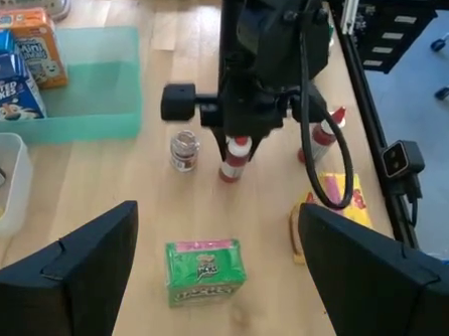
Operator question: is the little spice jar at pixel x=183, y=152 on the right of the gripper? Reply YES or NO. NO
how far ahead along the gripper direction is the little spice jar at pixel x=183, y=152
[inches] Approximately 12.8 inches
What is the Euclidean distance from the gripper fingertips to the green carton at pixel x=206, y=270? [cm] Approximately 20.2 centimetres
